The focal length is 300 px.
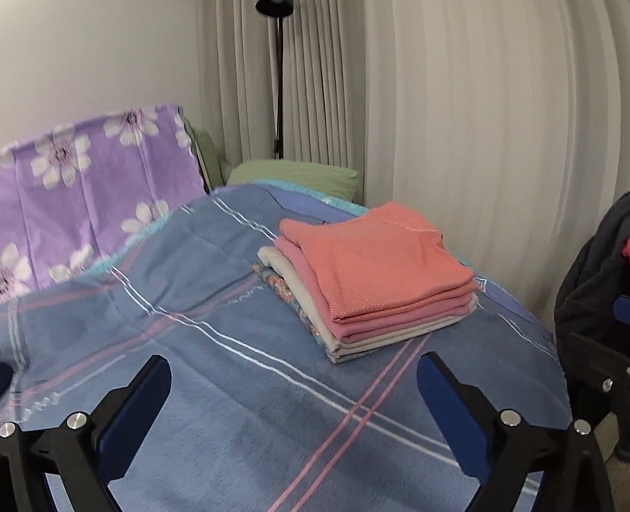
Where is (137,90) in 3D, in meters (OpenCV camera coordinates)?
(-0.784, -0.768, 1.032)

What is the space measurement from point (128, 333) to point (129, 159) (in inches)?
31.36

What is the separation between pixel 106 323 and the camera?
0.494 metres

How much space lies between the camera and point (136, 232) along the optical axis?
2.932ft

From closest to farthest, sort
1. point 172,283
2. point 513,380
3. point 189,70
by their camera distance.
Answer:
1. point 513,380
2. point 172,283
3. point 189,70

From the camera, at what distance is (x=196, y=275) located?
0.573 m

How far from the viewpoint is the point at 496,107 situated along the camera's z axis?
2.265 ft

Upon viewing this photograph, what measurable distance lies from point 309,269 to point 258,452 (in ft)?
0.691

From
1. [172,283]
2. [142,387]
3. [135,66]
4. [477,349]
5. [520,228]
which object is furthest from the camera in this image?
[135,66]

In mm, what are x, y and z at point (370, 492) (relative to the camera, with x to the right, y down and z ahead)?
(46, 180, 173)

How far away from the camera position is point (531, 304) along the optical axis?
835 mm

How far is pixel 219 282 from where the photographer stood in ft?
1.786

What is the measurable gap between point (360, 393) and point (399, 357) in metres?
0.069

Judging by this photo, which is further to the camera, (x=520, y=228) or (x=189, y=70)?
(x=189, y=70)

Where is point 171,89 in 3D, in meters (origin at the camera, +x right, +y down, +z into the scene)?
(-0.682, -0.826, 1.177)

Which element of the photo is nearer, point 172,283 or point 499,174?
point 172,283

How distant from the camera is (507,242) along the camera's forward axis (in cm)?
82.9

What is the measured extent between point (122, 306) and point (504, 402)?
2.247 feet

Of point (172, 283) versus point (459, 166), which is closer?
point (172, 283)

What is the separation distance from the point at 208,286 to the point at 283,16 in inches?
35.53

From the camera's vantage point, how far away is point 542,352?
1.204 ft

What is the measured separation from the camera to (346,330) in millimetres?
277

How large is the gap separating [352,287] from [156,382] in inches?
9.56
